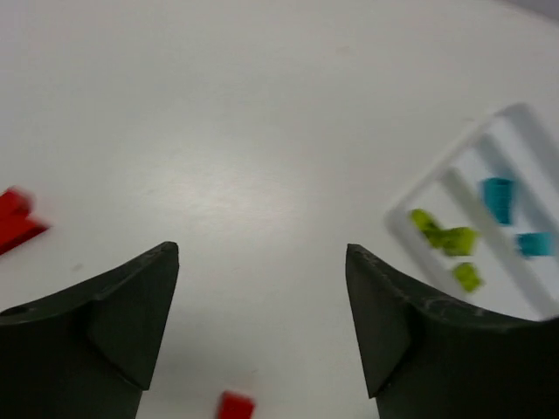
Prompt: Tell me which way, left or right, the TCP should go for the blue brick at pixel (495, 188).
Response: Right for the blue brick at pixel (495, 188).

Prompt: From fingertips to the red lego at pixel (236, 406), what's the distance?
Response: The fingertips are 26.3 cm from the red lego at pixel (236, 406).

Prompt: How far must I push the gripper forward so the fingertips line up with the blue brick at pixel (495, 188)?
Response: 23.6 cm in the pointing direction.

